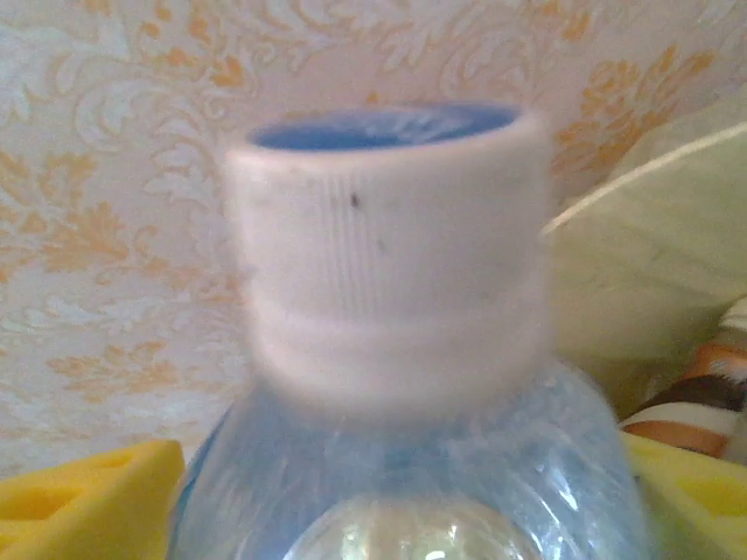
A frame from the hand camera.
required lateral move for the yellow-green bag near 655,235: right
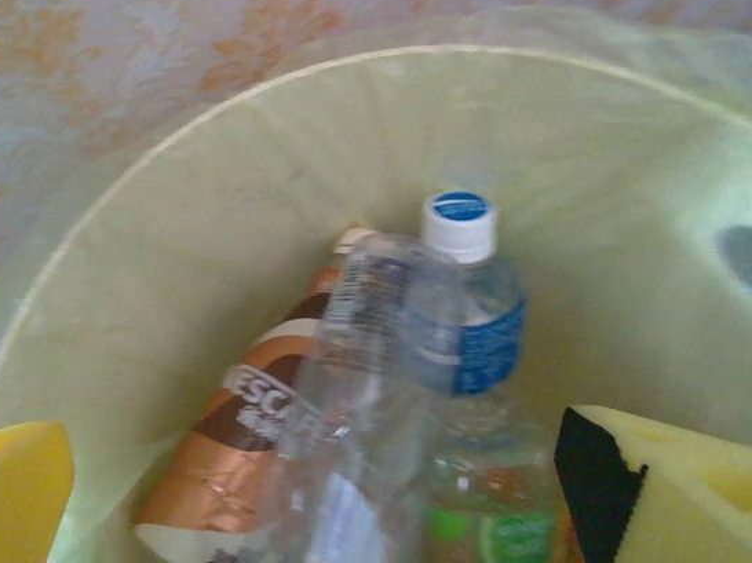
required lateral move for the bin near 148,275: left
